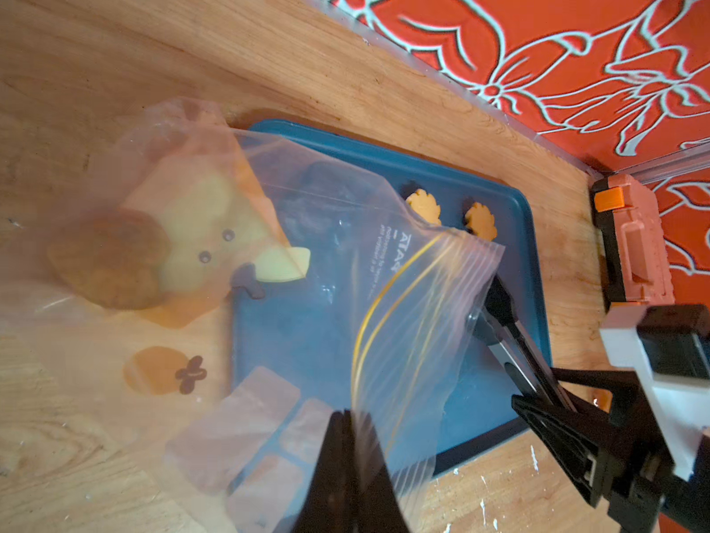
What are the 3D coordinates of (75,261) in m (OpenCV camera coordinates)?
(-0.147, -0.003, 0.156)

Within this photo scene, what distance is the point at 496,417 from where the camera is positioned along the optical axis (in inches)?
12.82

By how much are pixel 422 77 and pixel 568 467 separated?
37.9cm

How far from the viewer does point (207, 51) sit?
8.28 inches

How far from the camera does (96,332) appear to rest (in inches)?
6.37

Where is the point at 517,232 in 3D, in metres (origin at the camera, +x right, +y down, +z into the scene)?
(0.218, -0.043, 0.399)

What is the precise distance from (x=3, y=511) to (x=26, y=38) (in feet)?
0.728

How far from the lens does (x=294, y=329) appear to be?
0.213 meters

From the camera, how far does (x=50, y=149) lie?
0.160 meters

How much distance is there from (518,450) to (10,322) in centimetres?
43.8

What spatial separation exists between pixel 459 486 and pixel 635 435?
149mm

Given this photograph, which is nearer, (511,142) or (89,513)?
(89,513)

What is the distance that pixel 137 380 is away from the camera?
0.168 metres

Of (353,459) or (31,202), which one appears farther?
(31,202)

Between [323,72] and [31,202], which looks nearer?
[31,202]

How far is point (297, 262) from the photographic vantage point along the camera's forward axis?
0.705 feet

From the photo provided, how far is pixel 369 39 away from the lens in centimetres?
30.2
